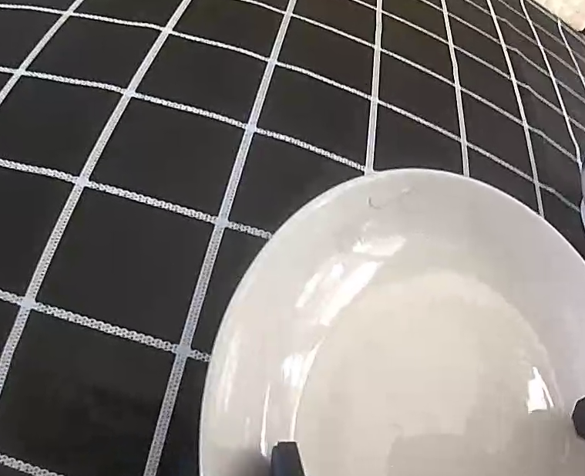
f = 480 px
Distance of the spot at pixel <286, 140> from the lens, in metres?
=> 0.189 m
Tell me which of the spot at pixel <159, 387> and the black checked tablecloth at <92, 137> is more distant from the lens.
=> the black checked tablecloth at <92, 137>
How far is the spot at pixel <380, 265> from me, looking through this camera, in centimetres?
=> 15.0 cm
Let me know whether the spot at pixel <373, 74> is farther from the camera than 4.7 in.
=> yes
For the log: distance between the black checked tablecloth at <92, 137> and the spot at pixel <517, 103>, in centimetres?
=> 25.1 cm
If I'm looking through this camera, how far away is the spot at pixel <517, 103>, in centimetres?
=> 27.5 cm
